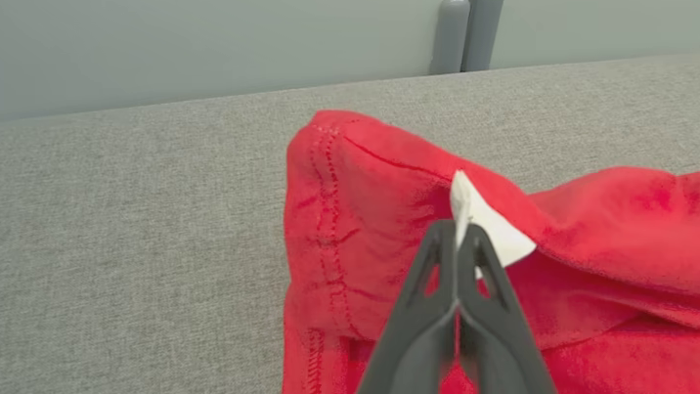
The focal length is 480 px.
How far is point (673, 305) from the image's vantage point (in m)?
0.158

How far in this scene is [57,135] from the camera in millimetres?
267

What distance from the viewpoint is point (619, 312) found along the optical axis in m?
0.159

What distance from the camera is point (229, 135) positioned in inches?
10.34

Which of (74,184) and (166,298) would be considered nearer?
(166,298)

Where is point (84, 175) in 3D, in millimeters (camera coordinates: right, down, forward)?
(-122, -10, 245)

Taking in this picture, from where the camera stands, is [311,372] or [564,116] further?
[564,116]

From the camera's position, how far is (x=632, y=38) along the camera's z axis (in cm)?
65.4

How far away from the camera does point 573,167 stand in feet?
0.791

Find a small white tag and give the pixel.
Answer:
(494, 227)

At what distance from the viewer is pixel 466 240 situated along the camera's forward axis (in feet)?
0.294

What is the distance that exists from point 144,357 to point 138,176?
0.300 feet

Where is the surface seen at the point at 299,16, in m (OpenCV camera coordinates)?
(-0.052, -0.190, 0.523)

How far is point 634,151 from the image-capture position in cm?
24.9

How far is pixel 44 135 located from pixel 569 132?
27.7 centimetres

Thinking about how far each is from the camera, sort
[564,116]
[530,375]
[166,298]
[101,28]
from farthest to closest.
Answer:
[101,28] > [564,116] > [166,298] > [530,375]

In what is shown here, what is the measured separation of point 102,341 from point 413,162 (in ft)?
0.477

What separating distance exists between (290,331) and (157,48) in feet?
1.399
